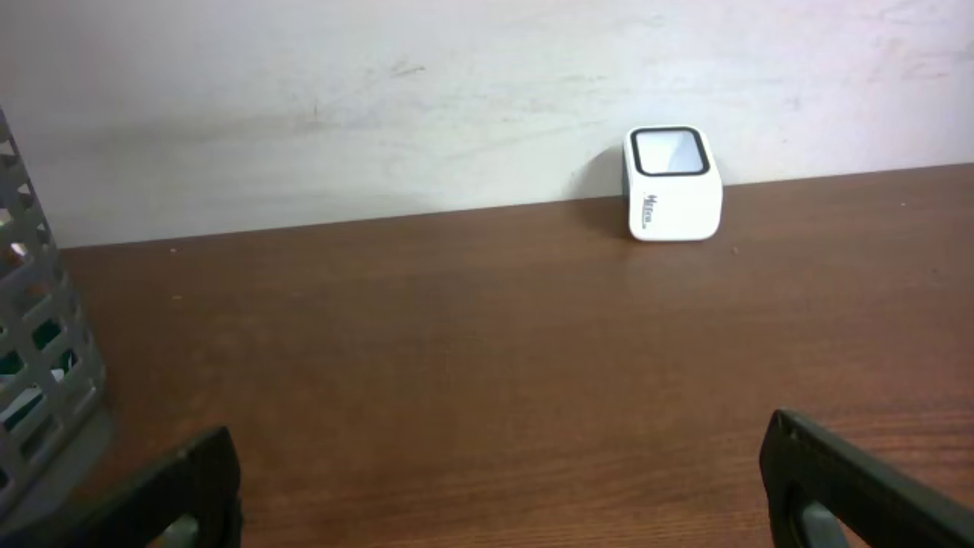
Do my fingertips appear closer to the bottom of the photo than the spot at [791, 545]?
No.

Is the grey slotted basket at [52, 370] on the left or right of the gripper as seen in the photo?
Left.

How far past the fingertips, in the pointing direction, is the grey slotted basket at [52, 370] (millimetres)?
156 millimetres.

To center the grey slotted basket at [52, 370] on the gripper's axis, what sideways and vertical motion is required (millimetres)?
Left by 250 millimetres / down by 100 millimetres.

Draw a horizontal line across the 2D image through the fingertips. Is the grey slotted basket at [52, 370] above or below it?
Above.

